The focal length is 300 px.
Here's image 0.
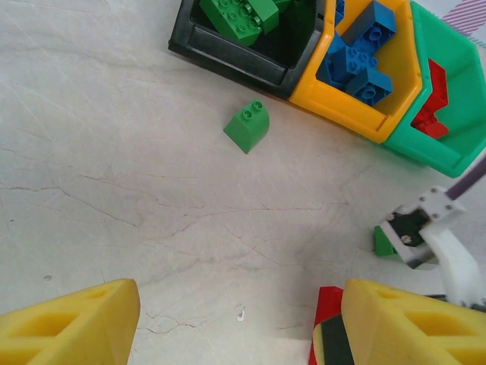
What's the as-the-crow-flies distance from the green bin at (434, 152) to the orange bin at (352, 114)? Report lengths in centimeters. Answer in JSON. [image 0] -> {"estimate_cm": 12.2}
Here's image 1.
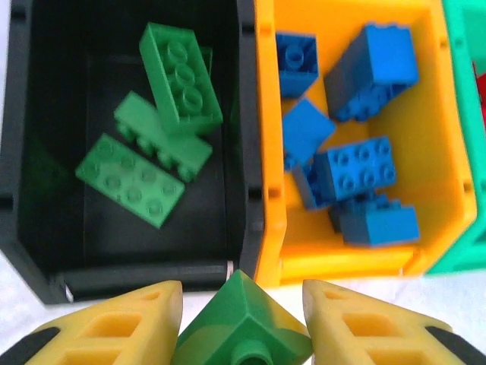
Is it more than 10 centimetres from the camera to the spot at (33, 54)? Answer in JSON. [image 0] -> {"estimate": true}
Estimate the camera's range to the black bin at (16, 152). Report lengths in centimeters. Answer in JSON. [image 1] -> {"estimate_cm": 13.4}
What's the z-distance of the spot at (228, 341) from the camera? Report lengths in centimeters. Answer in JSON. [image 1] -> {"estimate_cm": 7.0}
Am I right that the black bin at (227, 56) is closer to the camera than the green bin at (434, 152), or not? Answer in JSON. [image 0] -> {"estimate": true}
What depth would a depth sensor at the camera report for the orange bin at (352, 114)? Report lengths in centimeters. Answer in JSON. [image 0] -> {"estimate_cm": 30.5}
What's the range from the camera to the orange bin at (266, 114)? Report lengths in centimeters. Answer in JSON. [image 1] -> {"estimate_cm": 15.3}
